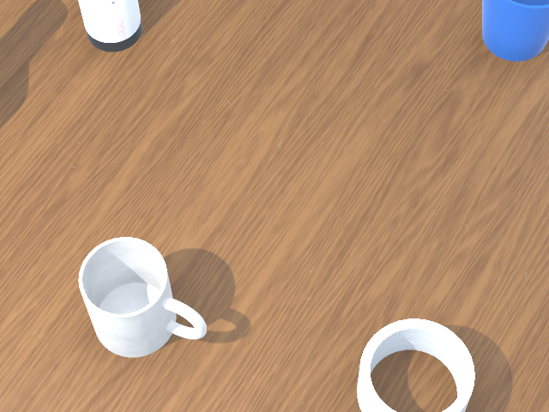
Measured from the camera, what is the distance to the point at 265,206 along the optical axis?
1.118 metres

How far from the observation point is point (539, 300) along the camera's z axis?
3.511 feet

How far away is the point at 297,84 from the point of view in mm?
1180

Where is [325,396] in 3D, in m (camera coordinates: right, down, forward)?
(0.043, 0.161, 1.031)

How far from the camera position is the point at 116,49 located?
3.928ft

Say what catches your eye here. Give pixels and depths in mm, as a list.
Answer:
- mug (129, 289): 1076 mm

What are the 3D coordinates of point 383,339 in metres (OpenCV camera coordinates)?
(0.089, 0.109, 1.003)

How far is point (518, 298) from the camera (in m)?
1.071

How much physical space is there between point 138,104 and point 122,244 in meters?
0.205

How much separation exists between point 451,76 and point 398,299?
24.2cm

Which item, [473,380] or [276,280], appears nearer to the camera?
[473,380]

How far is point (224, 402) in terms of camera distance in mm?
1030

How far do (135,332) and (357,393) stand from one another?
193mm

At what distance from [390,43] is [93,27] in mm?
288

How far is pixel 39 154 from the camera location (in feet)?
3.761

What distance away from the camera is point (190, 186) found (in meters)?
1.128

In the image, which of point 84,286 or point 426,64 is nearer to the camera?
point 84,286

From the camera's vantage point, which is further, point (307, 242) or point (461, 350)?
point (307, 242)
